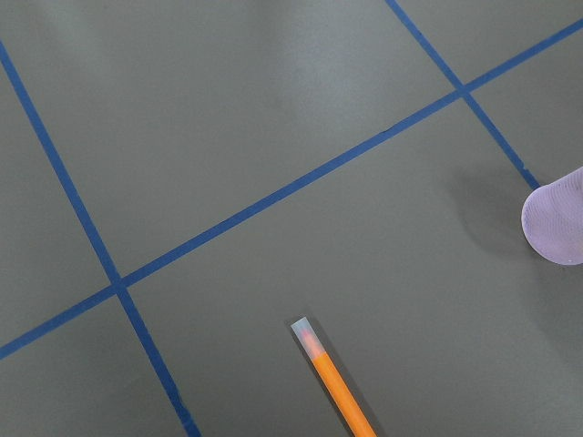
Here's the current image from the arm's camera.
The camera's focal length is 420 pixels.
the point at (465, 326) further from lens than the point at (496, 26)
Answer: no
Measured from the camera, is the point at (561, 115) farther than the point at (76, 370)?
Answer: yes
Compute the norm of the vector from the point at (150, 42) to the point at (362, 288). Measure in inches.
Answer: Estimated: 13 inches.
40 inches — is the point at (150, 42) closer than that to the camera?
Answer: yes
